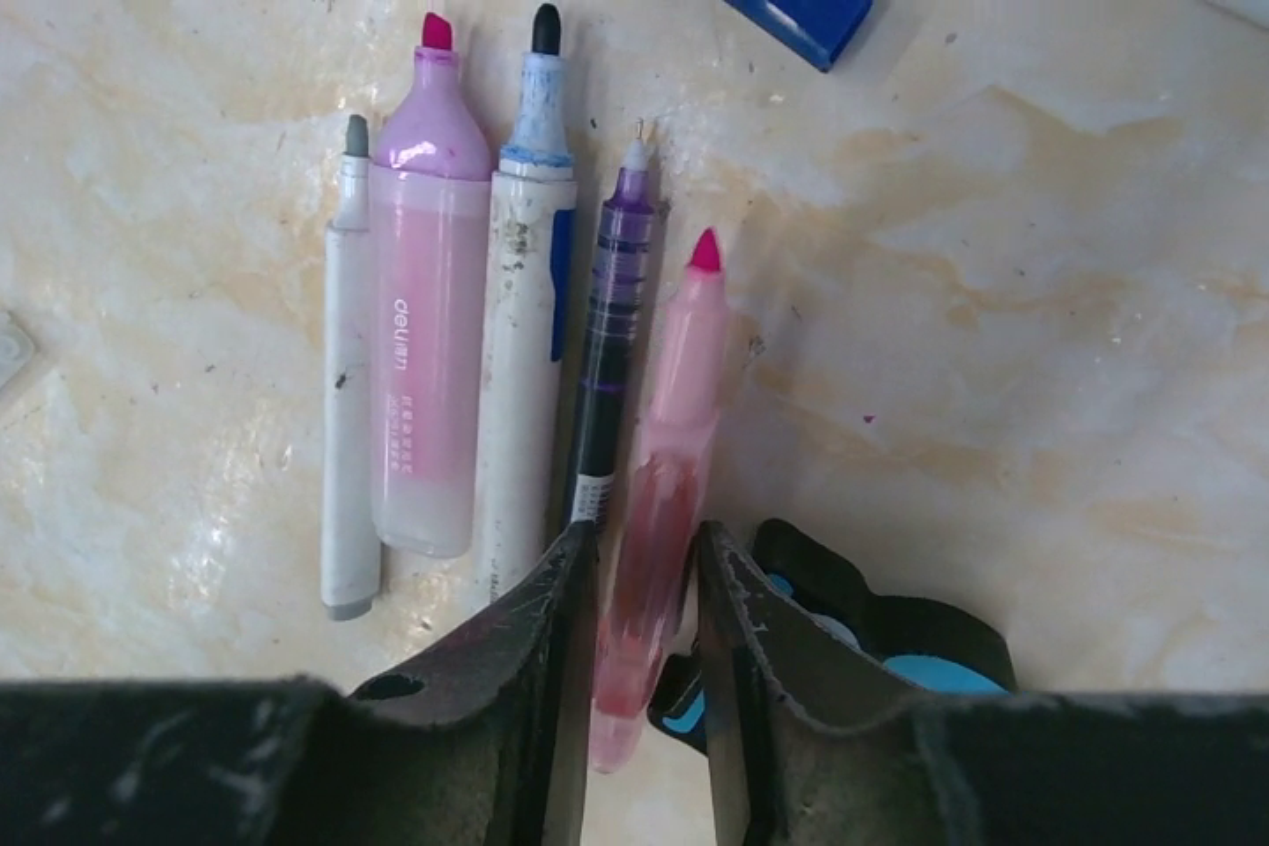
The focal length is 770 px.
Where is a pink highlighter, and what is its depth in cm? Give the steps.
Pixel: (672, 453)
Edge pixels: (630, 495), (700, 508)
Size in the image = √((700 - 630)² + (508 - 495)²) = 71 px
Physical size ≈ 1.3 cm
Depth = focal length × physical size / size in the image = 770 × 1.3 / 71 = 14.1 cm
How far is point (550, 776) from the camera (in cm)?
8.8
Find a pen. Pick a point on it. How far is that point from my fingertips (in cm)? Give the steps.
Where the fingertips would meet: at (649, 533), depth ≈ 14.9 cm
Pen: at (531, 212), depth ≈ 12.9 cm
Forward = object depth - fingertip depth = 12.9 - 14.9 = -2.0 cm
Right of the fingertips ≈ -1.9 cm
Down from the fingertips ≈ -5.7 cm
Distance = √(forward² + right² + down²) = √((-2.0)² + (-1.9)² + (-5.7)²) = 6.3 cm
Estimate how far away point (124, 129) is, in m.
0.157
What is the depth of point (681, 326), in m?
0.131
